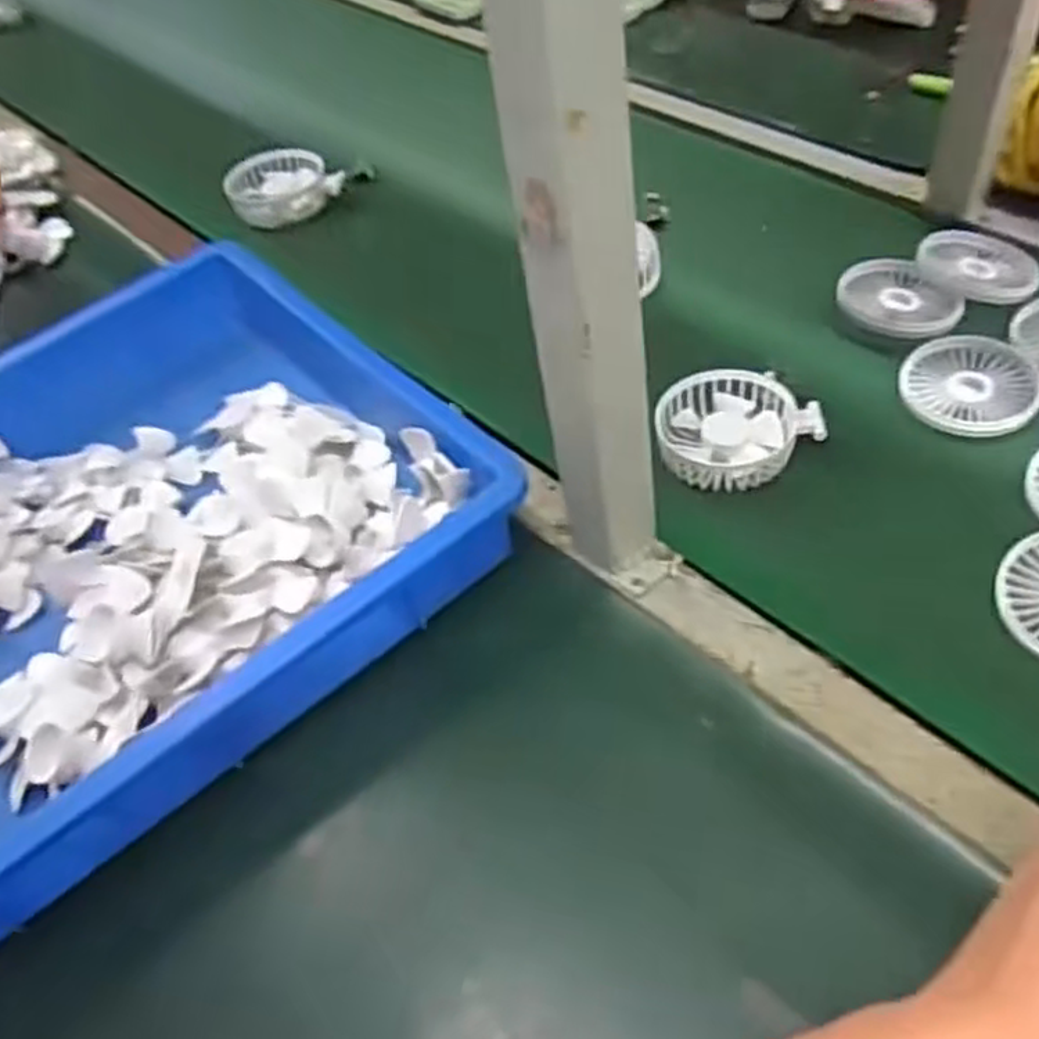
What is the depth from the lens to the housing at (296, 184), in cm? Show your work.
Edges: (238, 218), (352, 172)
True span across the line of sight: about 11.3 cm
Apparent span = sqrt((352 - 238)^2 + (218 - 172)^2) = 123 px
Focal length: about 940 px
Distance = focal length * true span / apparent span = 940 * 11.3 / 123 = 86.4 cm
